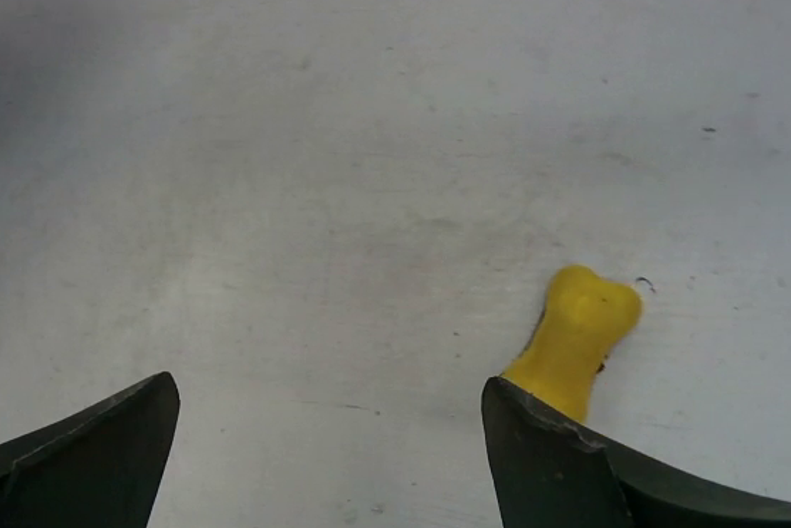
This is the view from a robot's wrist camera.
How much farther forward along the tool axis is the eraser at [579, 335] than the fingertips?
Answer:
6.9 cm
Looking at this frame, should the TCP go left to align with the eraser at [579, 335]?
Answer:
No
